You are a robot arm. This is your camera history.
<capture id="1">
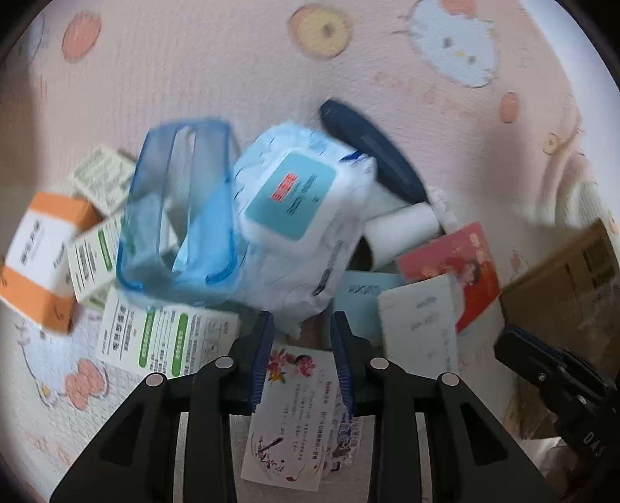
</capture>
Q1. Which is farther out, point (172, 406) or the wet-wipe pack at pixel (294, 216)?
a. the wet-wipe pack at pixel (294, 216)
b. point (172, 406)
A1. a

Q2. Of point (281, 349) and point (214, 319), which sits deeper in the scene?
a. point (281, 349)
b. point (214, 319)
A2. a

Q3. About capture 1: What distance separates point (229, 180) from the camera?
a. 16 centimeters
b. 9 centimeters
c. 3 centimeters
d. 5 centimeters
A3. a

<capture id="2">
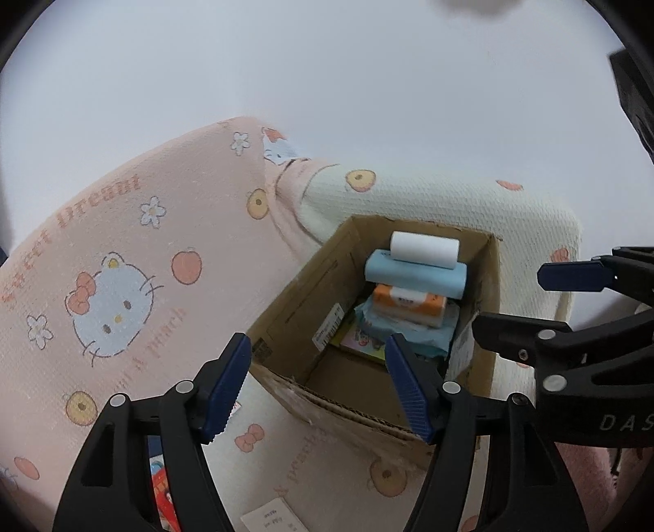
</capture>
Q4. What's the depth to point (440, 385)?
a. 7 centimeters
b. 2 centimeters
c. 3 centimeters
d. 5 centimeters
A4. a

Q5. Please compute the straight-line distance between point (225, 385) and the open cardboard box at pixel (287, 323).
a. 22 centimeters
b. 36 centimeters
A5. a

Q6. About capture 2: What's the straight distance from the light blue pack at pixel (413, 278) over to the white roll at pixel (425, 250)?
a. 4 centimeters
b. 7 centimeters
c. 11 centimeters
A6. a

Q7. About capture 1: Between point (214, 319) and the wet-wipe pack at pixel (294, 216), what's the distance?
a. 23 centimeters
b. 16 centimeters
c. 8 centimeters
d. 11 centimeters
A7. c

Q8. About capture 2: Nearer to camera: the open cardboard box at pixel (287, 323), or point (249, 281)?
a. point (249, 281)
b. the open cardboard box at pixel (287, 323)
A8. b

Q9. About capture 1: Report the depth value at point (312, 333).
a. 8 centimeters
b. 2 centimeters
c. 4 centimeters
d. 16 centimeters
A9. d

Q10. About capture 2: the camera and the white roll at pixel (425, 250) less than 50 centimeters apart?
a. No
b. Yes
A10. b

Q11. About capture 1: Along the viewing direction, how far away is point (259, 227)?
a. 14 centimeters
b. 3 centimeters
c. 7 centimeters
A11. a

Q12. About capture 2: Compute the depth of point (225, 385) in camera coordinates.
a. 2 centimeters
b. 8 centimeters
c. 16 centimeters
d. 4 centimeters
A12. b

